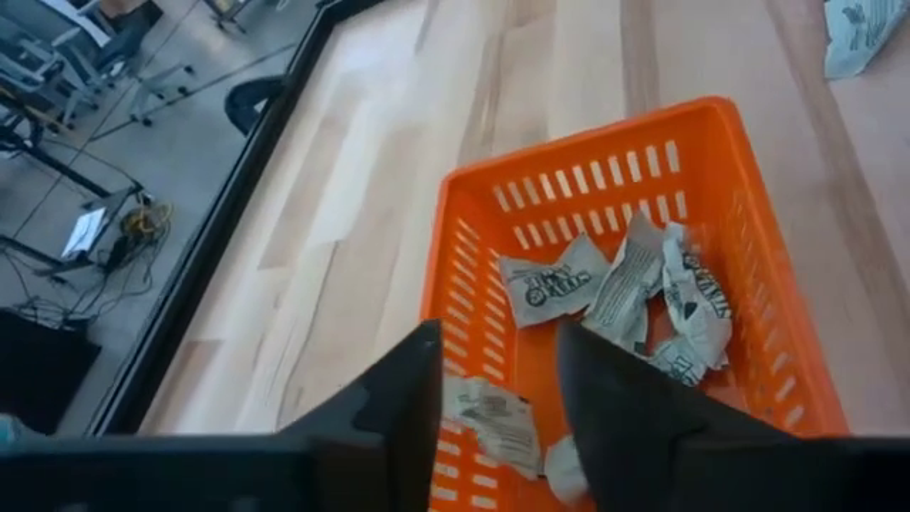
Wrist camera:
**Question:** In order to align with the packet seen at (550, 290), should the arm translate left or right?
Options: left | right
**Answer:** right

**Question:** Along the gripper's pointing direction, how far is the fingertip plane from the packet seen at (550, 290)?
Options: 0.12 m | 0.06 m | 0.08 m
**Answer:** 0.08 m

